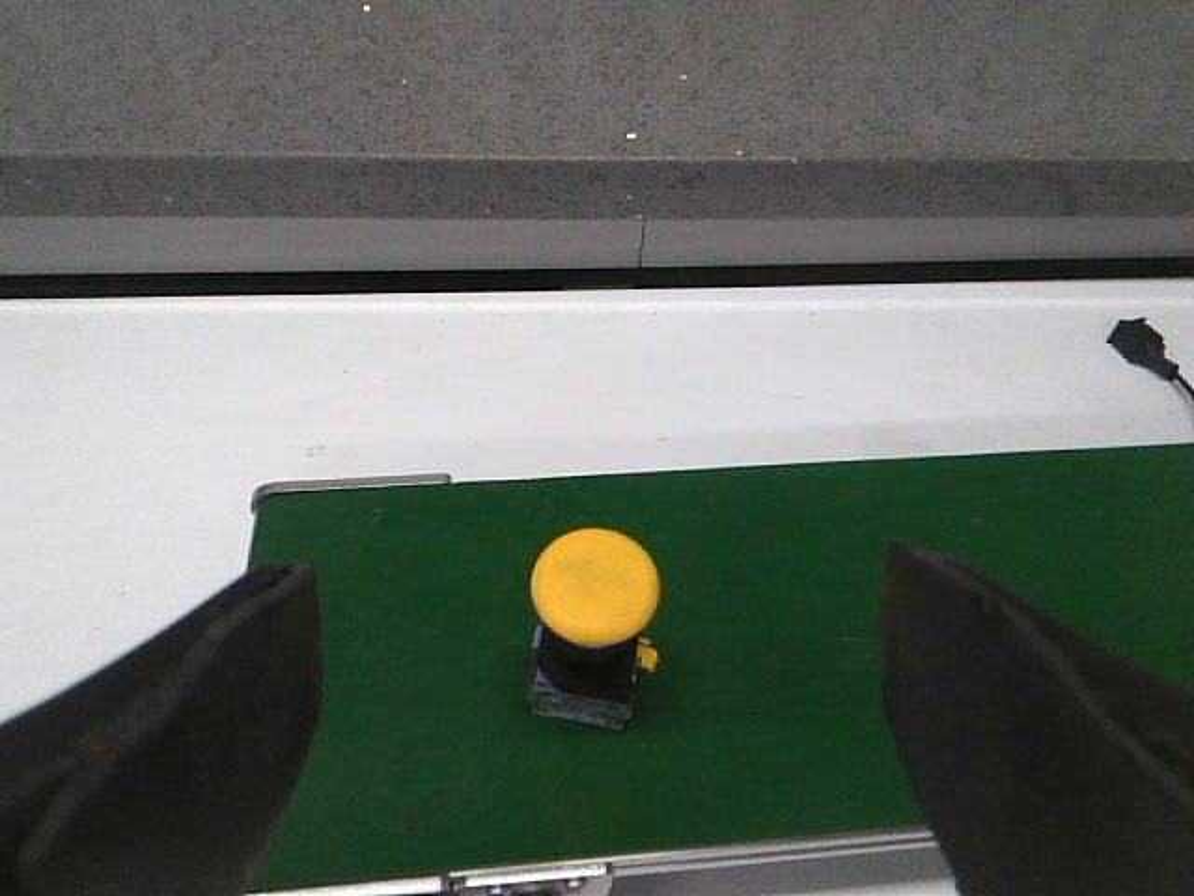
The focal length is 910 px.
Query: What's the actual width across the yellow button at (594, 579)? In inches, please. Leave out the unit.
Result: 1.5
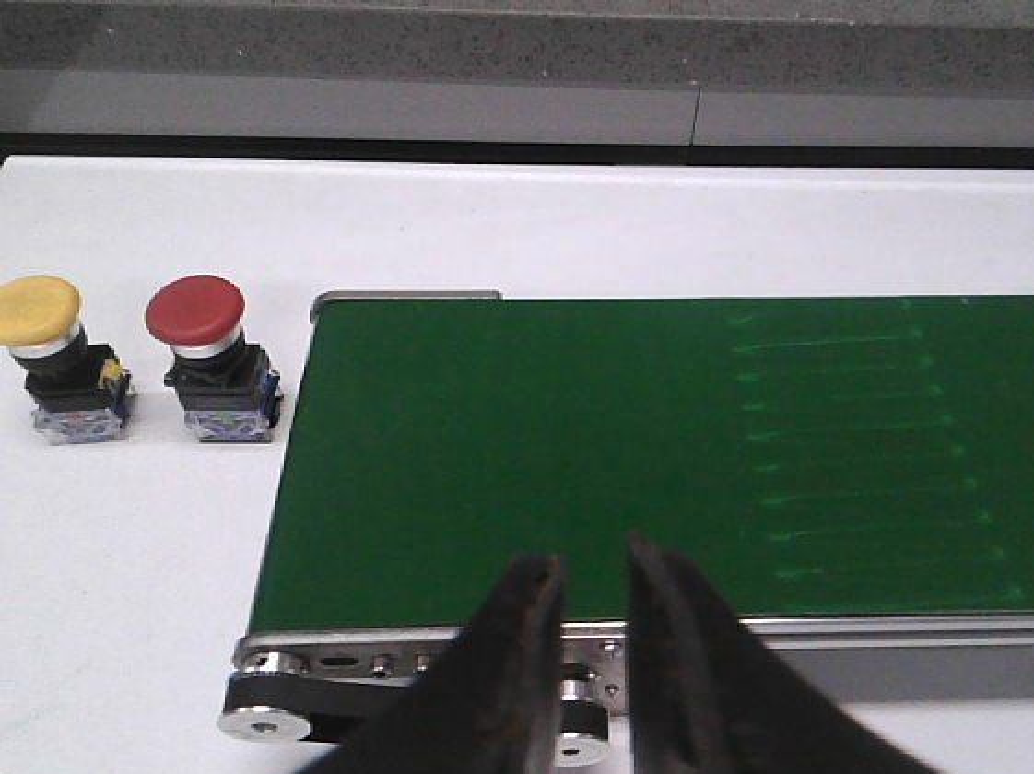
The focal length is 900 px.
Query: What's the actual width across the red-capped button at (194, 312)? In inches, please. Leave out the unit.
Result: 1.5
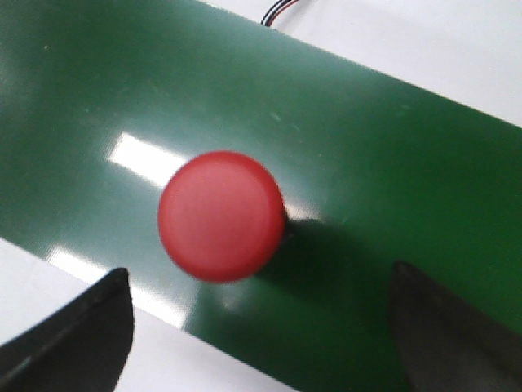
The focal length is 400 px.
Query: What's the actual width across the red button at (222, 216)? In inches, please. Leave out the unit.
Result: 1.2
